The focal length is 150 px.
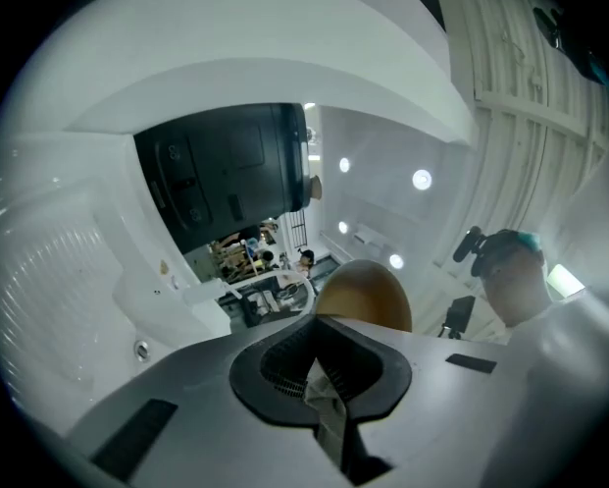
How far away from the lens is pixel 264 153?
506 mm

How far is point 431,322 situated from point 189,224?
115.45 inches

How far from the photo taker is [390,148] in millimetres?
2835

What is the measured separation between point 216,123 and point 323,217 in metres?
6.447

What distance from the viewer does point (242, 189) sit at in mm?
538

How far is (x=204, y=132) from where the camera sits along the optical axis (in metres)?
0.376

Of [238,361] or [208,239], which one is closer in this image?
[238,361]

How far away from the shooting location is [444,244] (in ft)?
4.332

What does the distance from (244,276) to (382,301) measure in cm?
187.3

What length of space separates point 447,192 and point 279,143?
11.079ft

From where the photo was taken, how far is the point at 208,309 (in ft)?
1.487

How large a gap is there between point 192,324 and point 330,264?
21.448 feet

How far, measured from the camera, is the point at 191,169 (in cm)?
41.3

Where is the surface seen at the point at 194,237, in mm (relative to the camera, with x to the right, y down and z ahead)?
(-453, -27, 541)

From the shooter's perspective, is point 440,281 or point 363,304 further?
point 440,281

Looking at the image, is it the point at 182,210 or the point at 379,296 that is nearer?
the point at 379,296

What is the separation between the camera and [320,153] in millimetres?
4908

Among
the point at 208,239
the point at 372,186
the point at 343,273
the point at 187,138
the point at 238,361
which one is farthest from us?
the point at 372,186

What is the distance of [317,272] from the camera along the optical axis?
6.492 meters

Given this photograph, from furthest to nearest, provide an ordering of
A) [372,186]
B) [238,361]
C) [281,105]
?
1. [372,186]
2. [281,105]
3. [238,361]

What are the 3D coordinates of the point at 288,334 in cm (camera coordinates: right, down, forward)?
(-0.9, 5.2, 7.9)

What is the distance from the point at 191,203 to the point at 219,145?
0.749 ft

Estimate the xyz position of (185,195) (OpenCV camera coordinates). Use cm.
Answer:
(-42.5, -17.0, 44.3)
